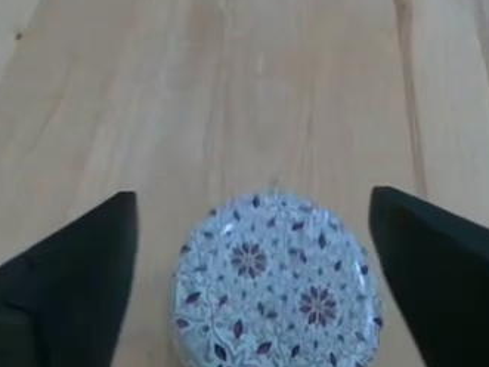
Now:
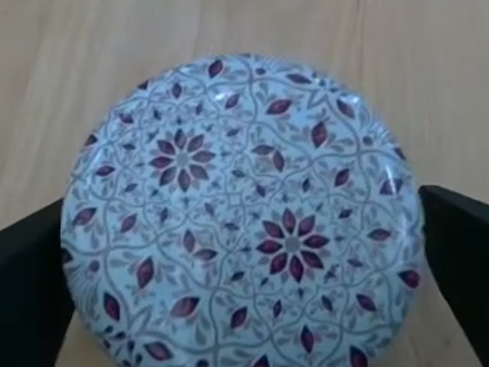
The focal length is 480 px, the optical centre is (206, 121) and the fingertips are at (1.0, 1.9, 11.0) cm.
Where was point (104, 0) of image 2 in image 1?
[141, 108]
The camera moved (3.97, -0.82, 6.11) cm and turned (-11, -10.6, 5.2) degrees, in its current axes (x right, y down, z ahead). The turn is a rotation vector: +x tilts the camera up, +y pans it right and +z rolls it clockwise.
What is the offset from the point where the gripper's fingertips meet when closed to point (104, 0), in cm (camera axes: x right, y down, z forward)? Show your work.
Match in image 1: (141, 108)
Lens distortion: small
Corrected for the turn = (141, 108) rotated by (11, 10.6, -5.2) degrees = (225, 17)
Disparity in x = 225 - 104 = 121 px
Pixels from centre = 225 - 206 = 19 px
Depth = (focal length × move right - pixels from centre × move ahead) / disparity = (480 × 3.97 - 19 × 6.11) / 121 = (1905.6 - 116.09) / 121 = 1789.51 / 121 = 14.8 cm
Right of the camera = (x - centre x) × depth / focal length = (104 - 206) × 14.8 / 480 = -3.1 cm
Down from the camera = (y - centre y) × depth / focal length = (0 - 121) × 14.8 / 480 = -3.7 cm
Offset = (right, down, depth) - fingertips = (-3.1, -3.7, 14.8) - (1.0, 1.9, 11.0) = (-4.1, -5.6, 3.8) cm
Between the fingers? no
